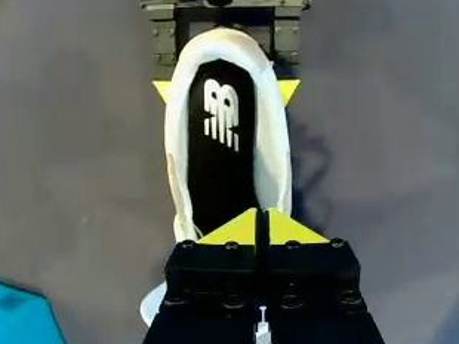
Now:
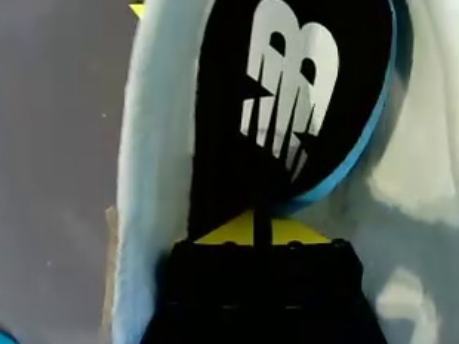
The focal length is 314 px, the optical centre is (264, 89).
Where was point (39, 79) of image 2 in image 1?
[84, 109]
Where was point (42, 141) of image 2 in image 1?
[86, 144]
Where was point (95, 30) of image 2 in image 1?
[118, 83]
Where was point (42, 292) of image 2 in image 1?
[76, 244]
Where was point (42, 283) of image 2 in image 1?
[77, 237]
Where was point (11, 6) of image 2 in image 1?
[59, 65]
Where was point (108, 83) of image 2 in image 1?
[127, 111]
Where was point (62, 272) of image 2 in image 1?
[94, 224]
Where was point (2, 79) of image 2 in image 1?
[56, 109]
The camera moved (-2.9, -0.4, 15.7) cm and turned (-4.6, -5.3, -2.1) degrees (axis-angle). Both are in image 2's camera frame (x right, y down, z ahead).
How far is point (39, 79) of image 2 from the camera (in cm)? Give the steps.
In image 1: (84, 109)
Lens distortion: too large to triangulate
Estimated depth ≈ 15.0 cm
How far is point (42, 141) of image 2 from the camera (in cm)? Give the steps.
In image 1: (86, 144)
Lens distortion: too large to triangulate
Estimated depth ≈ 14.9 cm
